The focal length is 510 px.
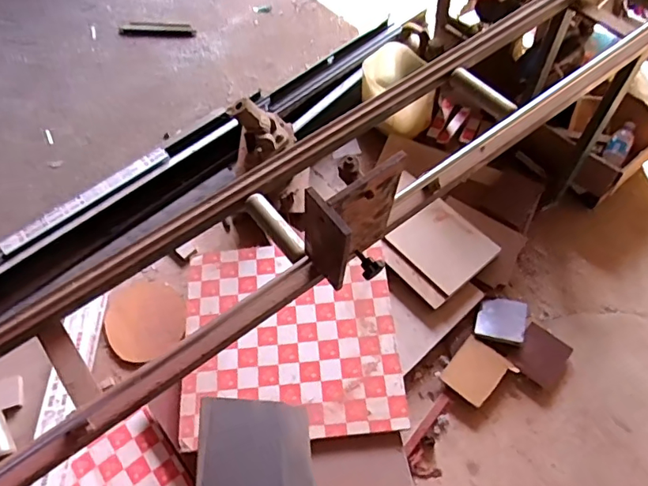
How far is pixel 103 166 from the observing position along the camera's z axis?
76.71 inches

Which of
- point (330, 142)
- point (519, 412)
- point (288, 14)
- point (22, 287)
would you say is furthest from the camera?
point (288, 14)

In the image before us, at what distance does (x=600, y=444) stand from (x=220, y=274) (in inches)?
43.07

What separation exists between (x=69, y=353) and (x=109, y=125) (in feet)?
4.928

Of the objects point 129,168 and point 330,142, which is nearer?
point 330,142

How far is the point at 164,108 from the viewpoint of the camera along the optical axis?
2.107 meters

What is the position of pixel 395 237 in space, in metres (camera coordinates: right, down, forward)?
(0.215, -0.018, 1.539)

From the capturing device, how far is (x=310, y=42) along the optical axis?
2.306 metres

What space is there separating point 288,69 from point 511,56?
2.969 feet

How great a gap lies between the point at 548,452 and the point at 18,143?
6.897 ft

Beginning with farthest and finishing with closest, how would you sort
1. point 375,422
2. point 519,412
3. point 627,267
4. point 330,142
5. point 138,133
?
1. point 138,133
2. point 627,267
3. point 519,412
4. point 375,422
5. point 330,142

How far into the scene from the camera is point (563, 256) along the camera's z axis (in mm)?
1582

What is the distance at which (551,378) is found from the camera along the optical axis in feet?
4.514

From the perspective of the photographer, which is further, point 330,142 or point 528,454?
point 528,454

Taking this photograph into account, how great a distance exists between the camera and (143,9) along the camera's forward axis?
2539 mm

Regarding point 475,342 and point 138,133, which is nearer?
point 475,342

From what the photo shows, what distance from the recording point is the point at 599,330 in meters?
1.458

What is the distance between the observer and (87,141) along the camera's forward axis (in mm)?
2028

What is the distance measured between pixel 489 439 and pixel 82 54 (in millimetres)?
2291

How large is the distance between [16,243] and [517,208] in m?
1.611

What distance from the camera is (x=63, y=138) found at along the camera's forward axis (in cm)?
202.7

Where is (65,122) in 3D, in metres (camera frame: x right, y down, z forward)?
(-1.049, -0.490, 2.080)

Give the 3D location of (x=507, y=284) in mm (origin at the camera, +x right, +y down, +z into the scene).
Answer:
(552, 125, 1539)
